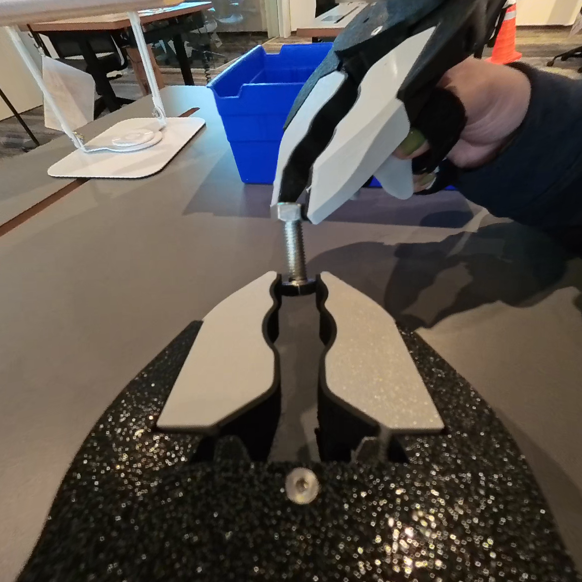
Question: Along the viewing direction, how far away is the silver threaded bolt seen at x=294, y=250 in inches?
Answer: approximately 5.1 in

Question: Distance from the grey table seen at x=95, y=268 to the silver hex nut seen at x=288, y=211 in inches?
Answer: approximately 8.9 in

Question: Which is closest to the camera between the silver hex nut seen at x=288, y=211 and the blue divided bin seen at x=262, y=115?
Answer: the silver hex nut

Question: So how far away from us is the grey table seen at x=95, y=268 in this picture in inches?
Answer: approximately 10.2 in

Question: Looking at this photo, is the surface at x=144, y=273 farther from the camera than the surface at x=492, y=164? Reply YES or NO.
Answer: YES

